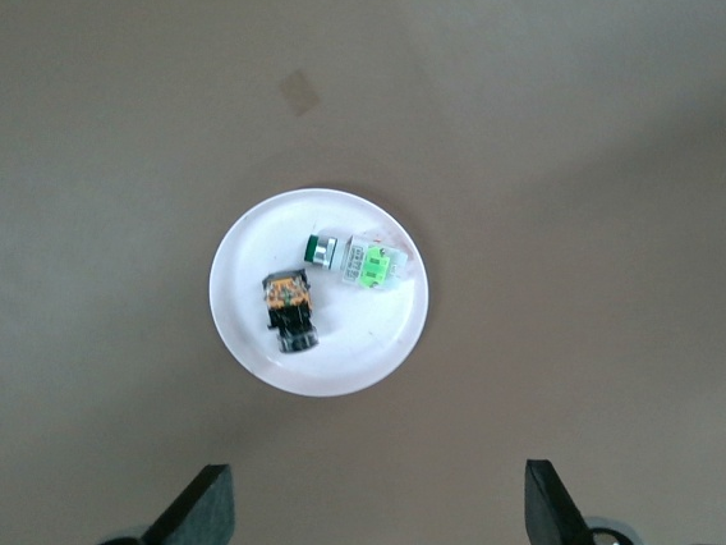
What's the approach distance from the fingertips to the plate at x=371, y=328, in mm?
289 millimetres.
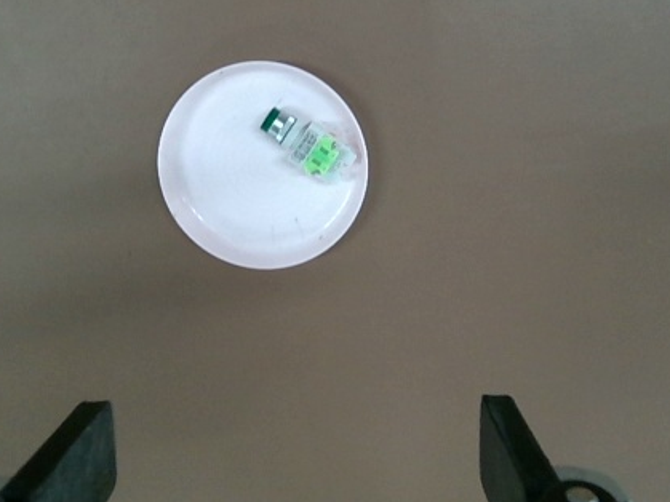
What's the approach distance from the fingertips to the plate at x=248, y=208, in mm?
405 millimetres.
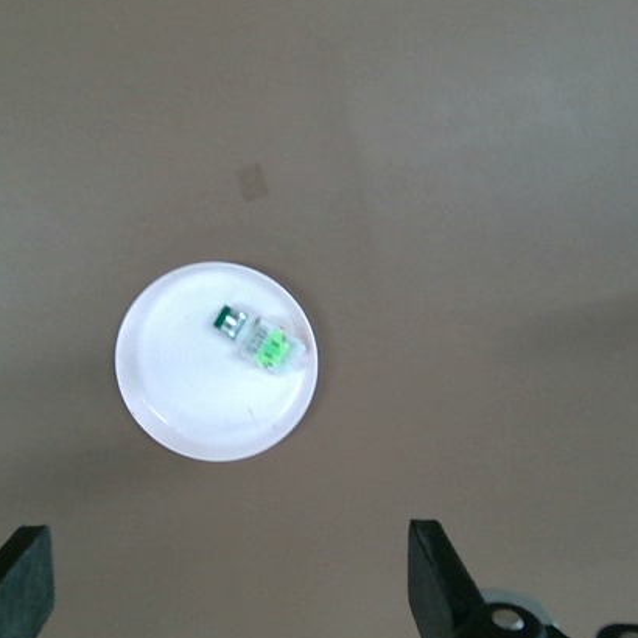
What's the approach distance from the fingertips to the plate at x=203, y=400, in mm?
405 millimetres.
